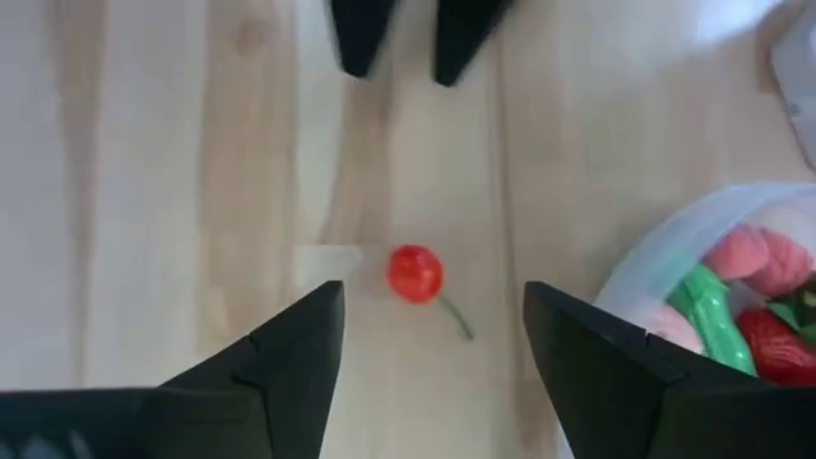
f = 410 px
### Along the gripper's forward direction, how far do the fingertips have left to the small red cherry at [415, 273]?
5.0 cm

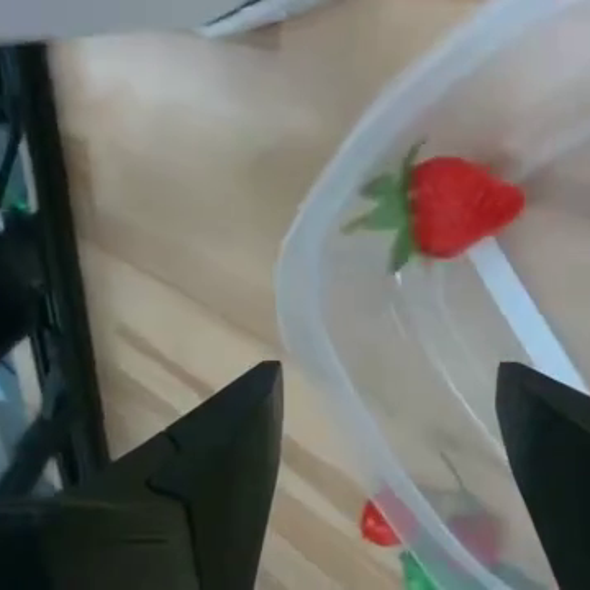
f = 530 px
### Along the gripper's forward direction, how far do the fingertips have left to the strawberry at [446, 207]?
6.4 cm

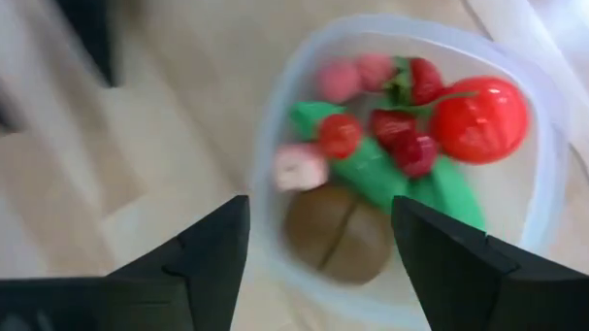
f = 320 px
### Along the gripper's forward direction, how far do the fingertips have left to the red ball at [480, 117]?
6.5 cm

